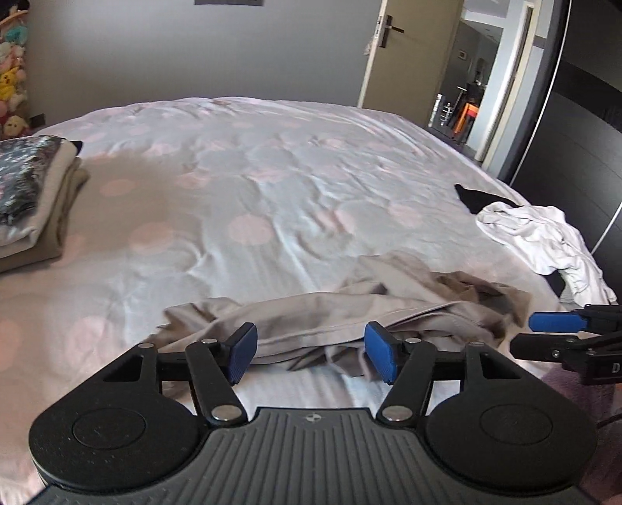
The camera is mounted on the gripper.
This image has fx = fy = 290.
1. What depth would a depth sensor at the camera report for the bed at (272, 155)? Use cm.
63.6
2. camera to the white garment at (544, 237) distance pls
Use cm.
51.7
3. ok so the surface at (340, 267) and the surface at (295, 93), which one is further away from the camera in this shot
surface at (295, 93)
